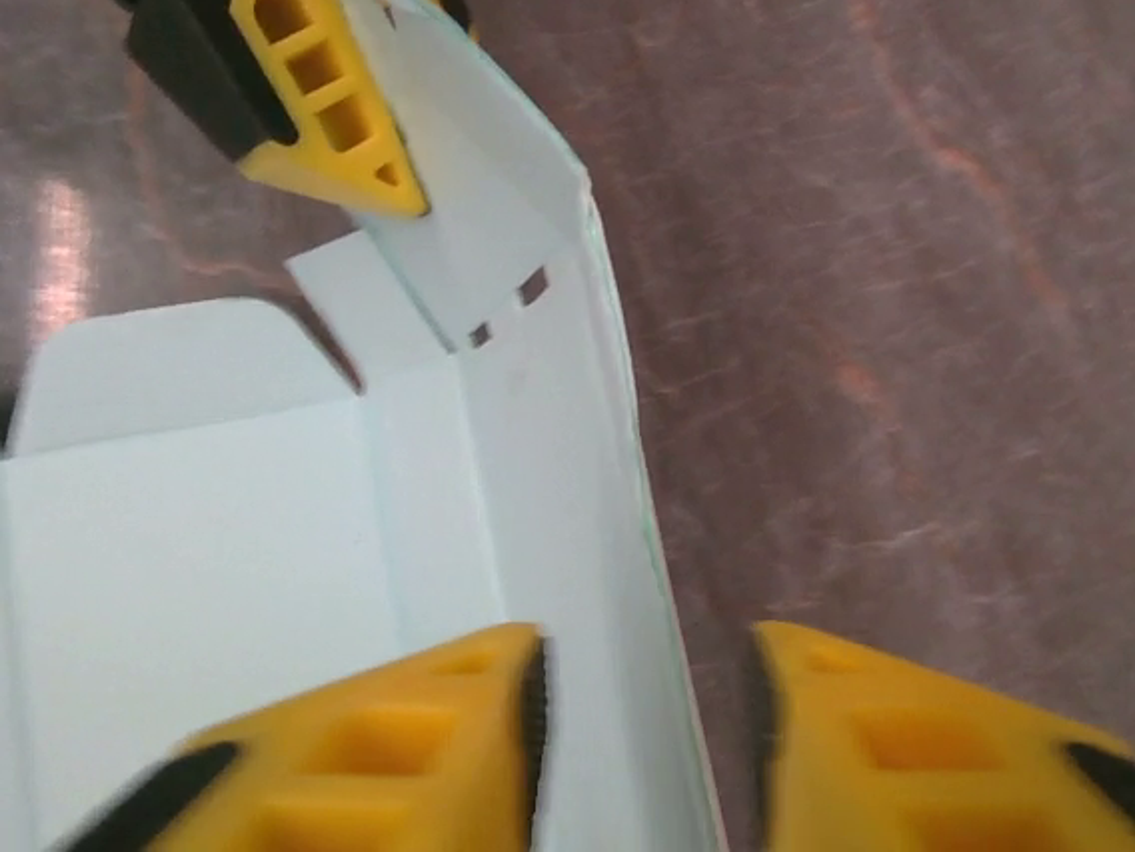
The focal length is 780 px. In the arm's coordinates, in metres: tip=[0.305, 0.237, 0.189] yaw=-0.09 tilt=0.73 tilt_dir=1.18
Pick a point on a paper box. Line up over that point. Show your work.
Paper box: pixel (236, 531)
Where the gripper would land: (520, 597)
Gap right in the image ≈ -0.085 m
Gap up in the image ≈ 0.019 m
Image right, in the arm's axes = (cos(yaw), sin(yaw)) = (cos(-0.09), sin(-0.09)) = (0.996, -0.090)
Image up, in the arm's axes = (-sin(yaw), cos(yaw)) = (0.090, 0.996)
Move = gap right · image right + gap up · image up = -0.085 · (0.996, -0.090) + 0.019 · (0.090, 0.996) = (-0.083, 0.027) m
Target = tip + move = (0.305, 0.237) + (-0.083, 0.027) = (0.222, 0.264) m
Distance to move = √((-0.083)² + 0.027²) = 0.087 m
Lined up to begin with (within 0.02 m)? 0.087 ≥ 0.02, so no
